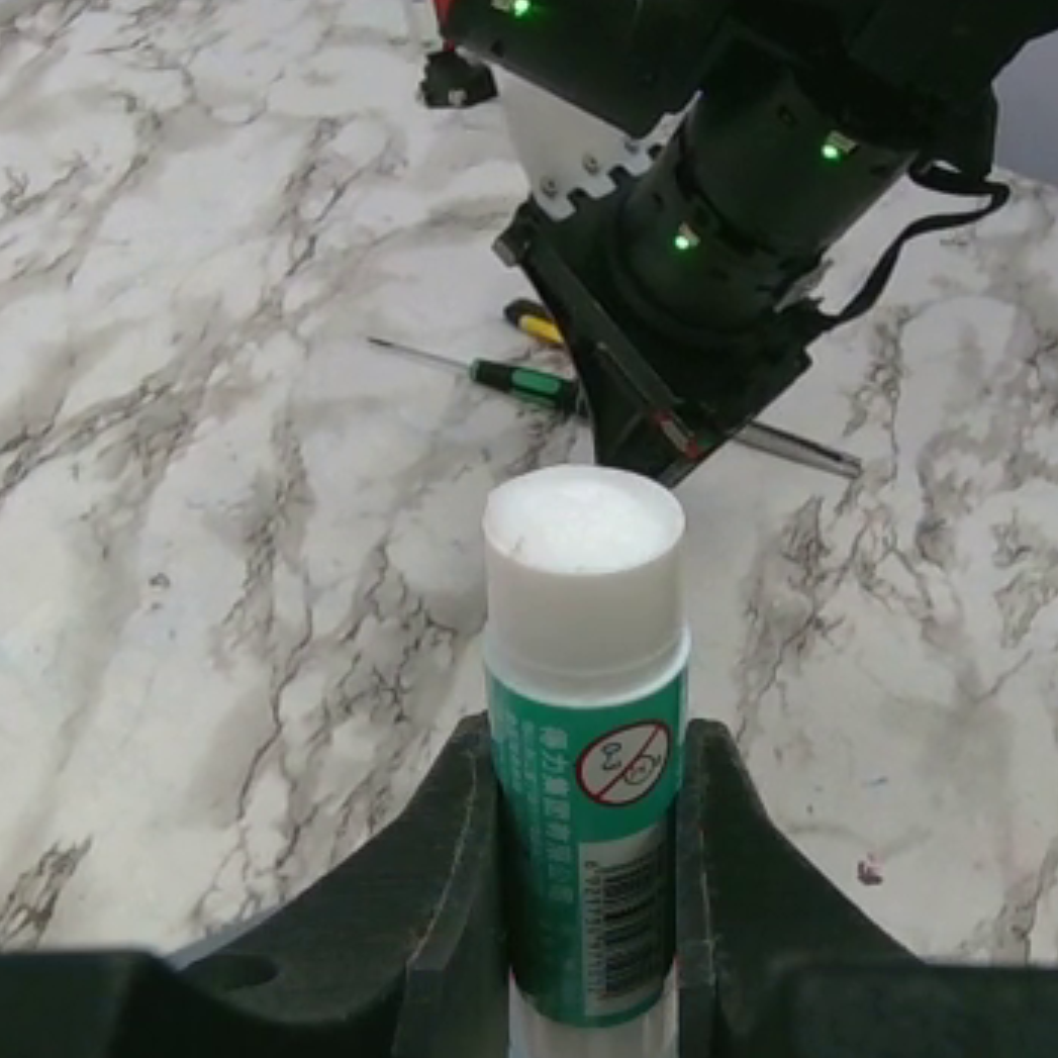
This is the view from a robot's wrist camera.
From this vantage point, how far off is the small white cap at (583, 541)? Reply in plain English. The range from the camera to the small white cap at (583, 541) is 10.0 cm.
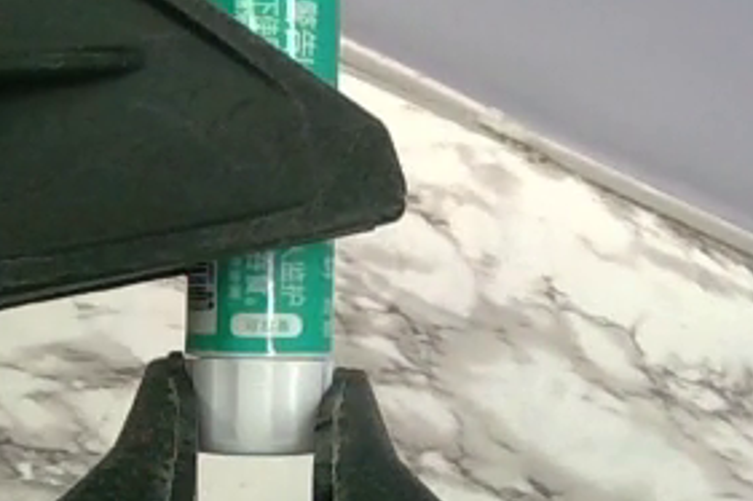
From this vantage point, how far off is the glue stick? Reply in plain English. The range from the camera to the glue stick is 12.9 cm.
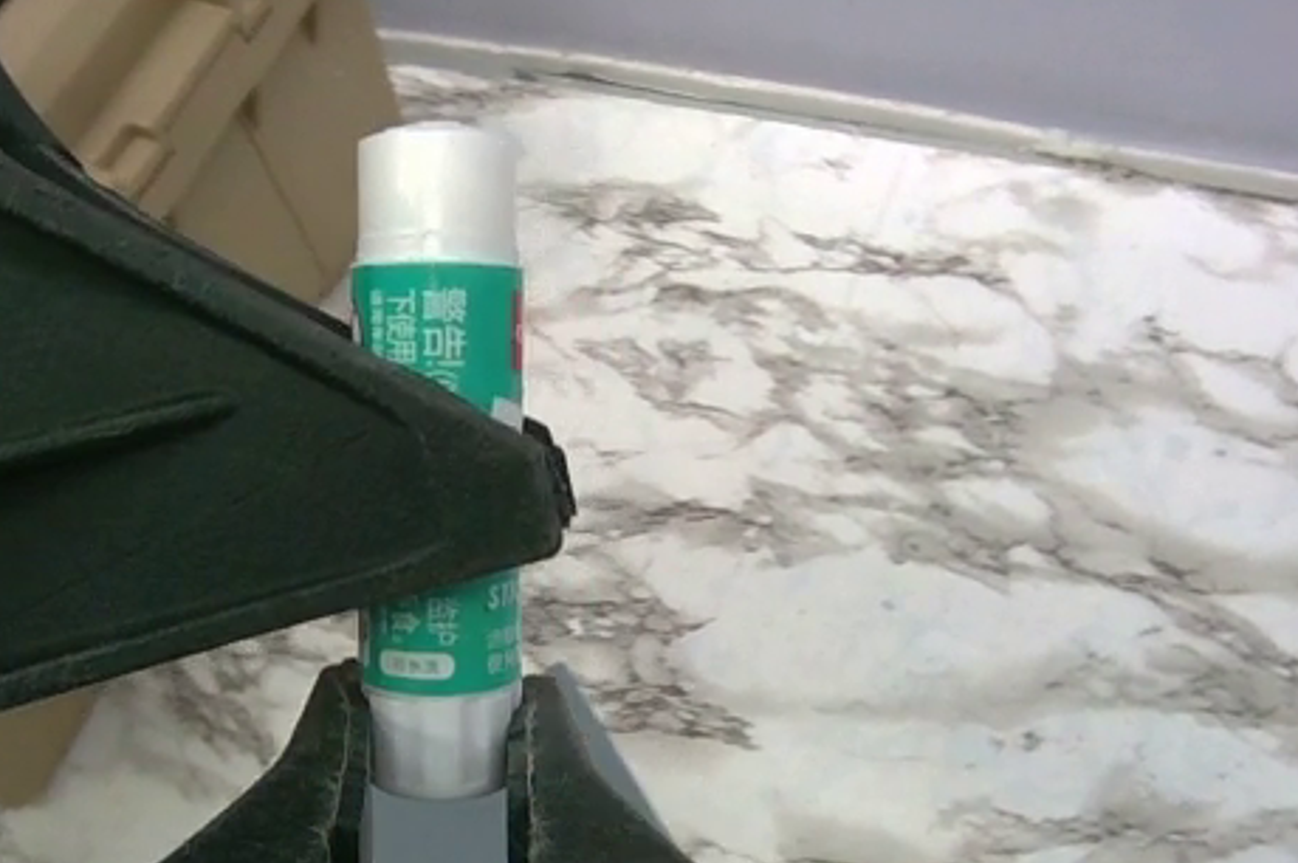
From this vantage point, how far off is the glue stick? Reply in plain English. The range from the camera to the glue stick is 11.8 cm.
